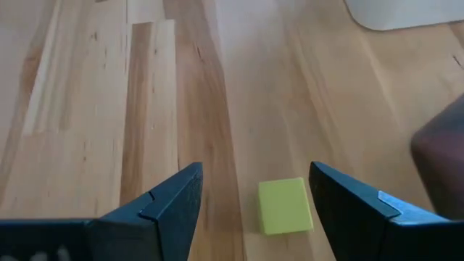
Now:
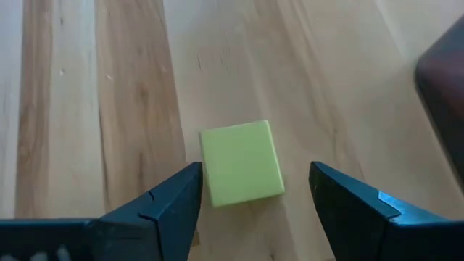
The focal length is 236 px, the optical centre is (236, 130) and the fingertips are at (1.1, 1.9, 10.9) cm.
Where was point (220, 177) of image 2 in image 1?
[271, 216]
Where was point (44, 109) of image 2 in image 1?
[140, 152]
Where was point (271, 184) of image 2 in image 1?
[304, 223]
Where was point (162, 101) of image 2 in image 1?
[223, 155]
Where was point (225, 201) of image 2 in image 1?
[273, 232]
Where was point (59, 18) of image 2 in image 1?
[152, 88]
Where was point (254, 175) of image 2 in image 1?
[294, 216]
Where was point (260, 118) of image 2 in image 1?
[295, 176]
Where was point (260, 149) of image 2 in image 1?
[298, 199]
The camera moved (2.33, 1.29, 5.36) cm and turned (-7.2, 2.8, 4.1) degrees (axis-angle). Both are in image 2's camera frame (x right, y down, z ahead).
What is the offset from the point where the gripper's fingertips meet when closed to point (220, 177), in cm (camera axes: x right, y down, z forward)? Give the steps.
In image 1: (271, 216)
Lens distortion: small
Corrected for the turn = (271, 216) rotated by (7.2, -2.8, -4.1) degrees = (263, 181)
Disparity in x = 263 − 220 = 43 px
Pixels from centre = 263 − 236 = 27 px
Depth = (focal length × move right − pixels from centre × move ahead) ÷ disparity = (236 × 2.33 − 27 × 5.36) ÷ 43 = (549.88 − 144.72) ÷ 43 = 405.16 ÷ 43 = 9.4 cm
Right of the camera = (x − centre x) × depth ÷ focal length = (220 − 236) × 9.4 ÷ 236 = -0.6 cm
Down from the camera = (y − centre y) × depth ÷ focal length = (177 − 130) × 9.4 ÷ 236 = 1.9 cm
From the fingertips = (right, down, depth) − fingertips = (-0.6, 1.9, 9.4) − (1.1, 1.9, 10.9) = (-1.7, 0.0, -1.5) cm
Between the fingers? yes
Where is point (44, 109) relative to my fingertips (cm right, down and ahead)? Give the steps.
In image 1: (140, 152)
Lens distortion: small
Corrected for the turn = (140, 152) rotated by (7.2, -2.8, -4.1) degrees = (128, 130)
Disparity in x = 128 − 44 = 84 px
Pixels from centre = 128 − 236 = -108 px
Depth = (focal length × move right − pixels from centre × move ahead) ÷ disparity = (236 × 2.33 − (-108) × 5.36) ÷ 84 = (549.88 − (-578.88)) ÷ 84 = 1128.76 ÷ 84 = 13.4 cm
Right of the camera ≈ -11.1 cm
Down from the camera ≈ -1.3 cm
From the fingertips = (right, down, depth) − fingertips = (-11.1, -1.3, 13.4) − (1.1, 1.9, 10.9) = (-12.2, -3.2, 2.5) cm
Between the fingers? no
